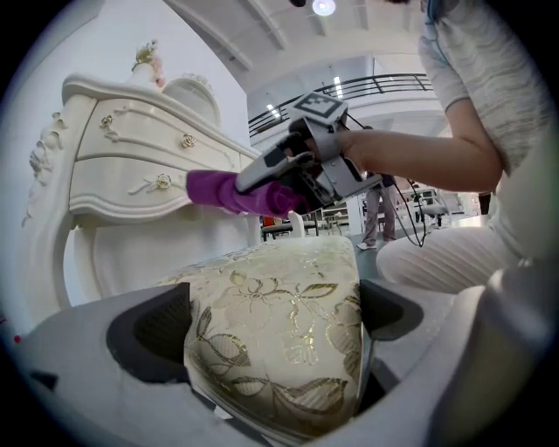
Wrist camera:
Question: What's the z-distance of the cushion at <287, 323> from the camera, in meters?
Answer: 0.059 meters

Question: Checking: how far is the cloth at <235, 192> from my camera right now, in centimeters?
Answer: 17.0 centimeters

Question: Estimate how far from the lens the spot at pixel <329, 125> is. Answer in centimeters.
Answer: 12.8 centimeters

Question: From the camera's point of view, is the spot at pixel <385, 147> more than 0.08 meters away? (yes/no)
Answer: yes

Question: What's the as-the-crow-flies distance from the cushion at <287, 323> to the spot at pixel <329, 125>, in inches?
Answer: 7.4 inches

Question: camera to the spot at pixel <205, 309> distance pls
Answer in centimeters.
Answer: 7.5 centimeters

